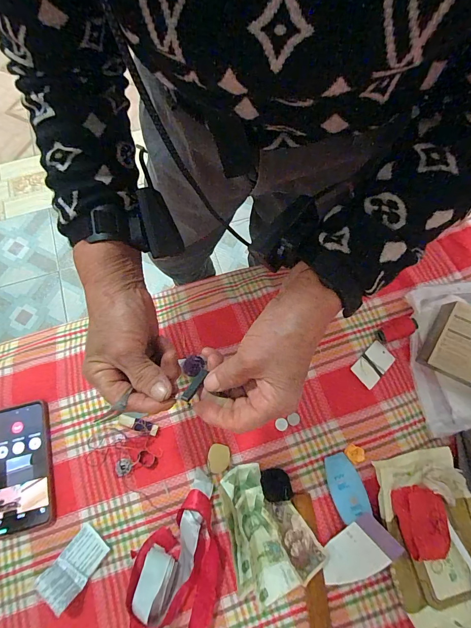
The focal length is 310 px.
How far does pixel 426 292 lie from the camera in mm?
503

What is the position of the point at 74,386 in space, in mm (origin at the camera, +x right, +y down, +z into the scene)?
(-245, 110, 477)

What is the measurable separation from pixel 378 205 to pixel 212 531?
0.435 m

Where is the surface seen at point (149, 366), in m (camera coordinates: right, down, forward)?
(-0.078, 0.047, 0.285)

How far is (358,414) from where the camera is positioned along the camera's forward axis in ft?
1.525

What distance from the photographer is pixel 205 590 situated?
39.5 cm

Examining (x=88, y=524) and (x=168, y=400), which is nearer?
(x=168, y=400)

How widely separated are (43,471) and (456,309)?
24.74 inches

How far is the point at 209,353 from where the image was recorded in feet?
0.991

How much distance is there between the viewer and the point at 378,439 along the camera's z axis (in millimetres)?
448

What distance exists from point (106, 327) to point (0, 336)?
1124 millimetres

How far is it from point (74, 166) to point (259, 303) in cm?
31.5

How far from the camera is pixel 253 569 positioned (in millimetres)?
396

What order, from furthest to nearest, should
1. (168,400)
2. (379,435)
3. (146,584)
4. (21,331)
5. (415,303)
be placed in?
(21,331) > (415,303) > (379,435) > (146,584) > (168,400)

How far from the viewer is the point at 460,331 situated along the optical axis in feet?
1.487

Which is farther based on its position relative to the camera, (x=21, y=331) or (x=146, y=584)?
(x=21, y=331)

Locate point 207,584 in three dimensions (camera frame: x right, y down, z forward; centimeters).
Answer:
(-3.5, 34.2, 39.7)

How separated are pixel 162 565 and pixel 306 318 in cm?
37.1

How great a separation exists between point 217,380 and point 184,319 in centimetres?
25.2

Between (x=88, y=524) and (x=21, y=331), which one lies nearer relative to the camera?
(x=88, y=524)

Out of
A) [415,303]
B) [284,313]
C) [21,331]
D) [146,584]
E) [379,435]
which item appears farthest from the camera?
[21,331]

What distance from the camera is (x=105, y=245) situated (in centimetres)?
29.1

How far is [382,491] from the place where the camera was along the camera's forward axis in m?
0.419
